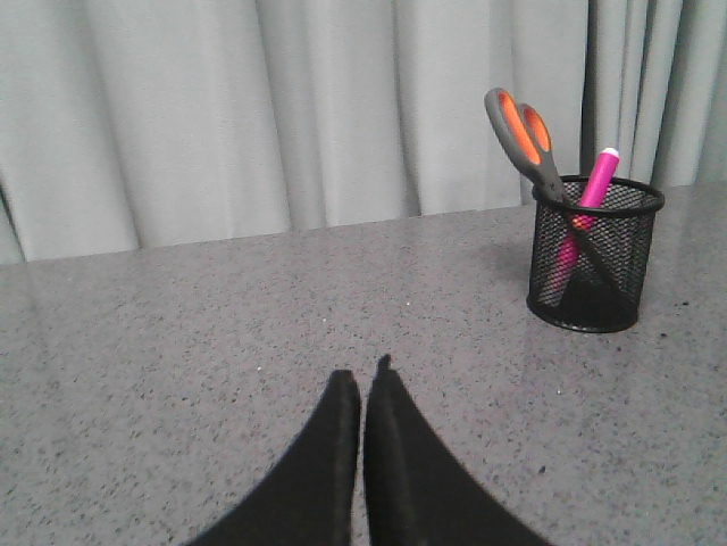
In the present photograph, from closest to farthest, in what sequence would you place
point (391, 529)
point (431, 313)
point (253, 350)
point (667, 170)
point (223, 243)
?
point (391, 529) → point (253, 350) → point (431, 313) → point (223, 243) → point (667, 170)

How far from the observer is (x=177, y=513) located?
0.887ft

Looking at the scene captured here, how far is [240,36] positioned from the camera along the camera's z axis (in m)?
0.518

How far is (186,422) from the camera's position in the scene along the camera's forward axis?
0.331 meters

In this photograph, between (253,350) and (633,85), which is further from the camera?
(633,85)

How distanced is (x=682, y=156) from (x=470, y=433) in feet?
1.948

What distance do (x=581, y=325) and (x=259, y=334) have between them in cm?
23.7

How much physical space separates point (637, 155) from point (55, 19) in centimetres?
67.0

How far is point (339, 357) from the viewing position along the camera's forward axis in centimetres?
38.9

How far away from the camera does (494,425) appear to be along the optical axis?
12.68 inches

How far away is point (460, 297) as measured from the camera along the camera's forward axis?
0.467m

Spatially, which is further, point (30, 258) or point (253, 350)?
point (30, 258)

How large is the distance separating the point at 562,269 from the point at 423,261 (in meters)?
0.157

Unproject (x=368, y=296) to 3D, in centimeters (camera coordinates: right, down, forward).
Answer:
(0.4, 3.9, 47.3)

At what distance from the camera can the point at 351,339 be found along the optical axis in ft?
1.344

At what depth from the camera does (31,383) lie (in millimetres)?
371

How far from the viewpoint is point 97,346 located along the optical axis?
1.348 ft

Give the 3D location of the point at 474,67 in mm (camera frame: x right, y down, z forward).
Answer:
(116, -192, 592)

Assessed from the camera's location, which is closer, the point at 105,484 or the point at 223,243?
the point at 105,484

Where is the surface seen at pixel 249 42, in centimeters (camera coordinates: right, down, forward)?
(-10.7, -19.4, 52.6)

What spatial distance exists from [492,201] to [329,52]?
25.9 centimetres

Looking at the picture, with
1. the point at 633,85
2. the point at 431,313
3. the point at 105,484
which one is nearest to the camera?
the point at 105,484

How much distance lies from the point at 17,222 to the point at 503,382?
466 mm
